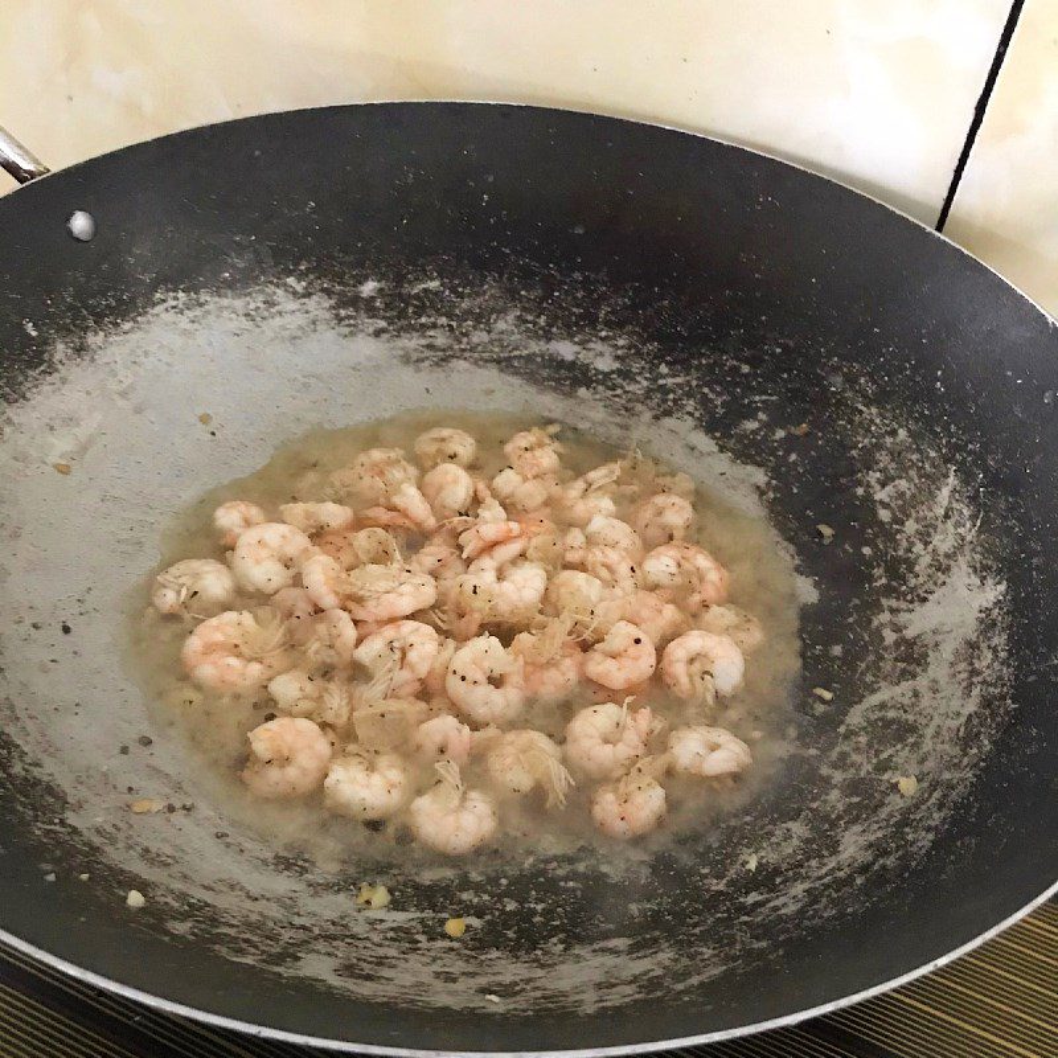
<question>Grasp planning: width of the shrimp @ [236, 651], in cm? A rough figure will do.</question>
<answer>3</answer>
<question>How far is the shrimp @ [236, 651] from where the picture was taken, in cm? A rough figure will do.</question>
<answer>52</answer>
